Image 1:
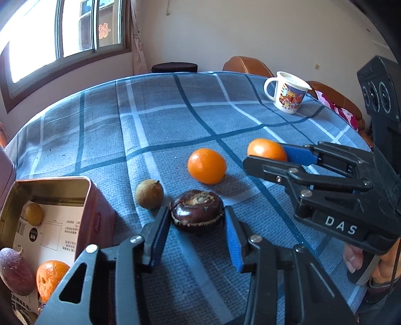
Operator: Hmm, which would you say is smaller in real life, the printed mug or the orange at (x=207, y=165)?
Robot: the orange
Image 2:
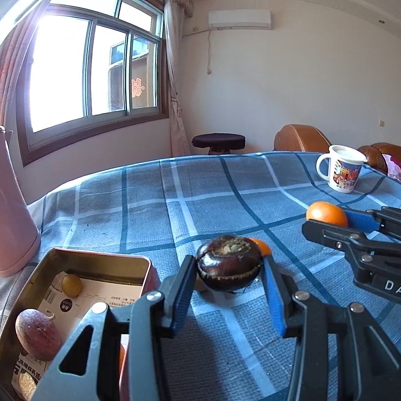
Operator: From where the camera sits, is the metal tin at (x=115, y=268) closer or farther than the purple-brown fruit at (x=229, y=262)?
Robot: farther
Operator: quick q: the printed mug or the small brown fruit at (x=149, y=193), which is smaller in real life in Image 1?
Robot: the small brown fruit
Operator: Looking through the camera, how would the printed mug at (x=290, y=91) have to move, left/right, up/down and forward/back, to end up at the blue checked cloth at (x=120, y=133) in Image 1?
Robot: left: 34.9 cm, down: 14.1 cm and back: 7.7 cm
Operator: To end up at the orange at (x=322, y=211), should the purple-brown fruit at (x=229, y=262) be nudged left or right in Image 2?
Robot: right
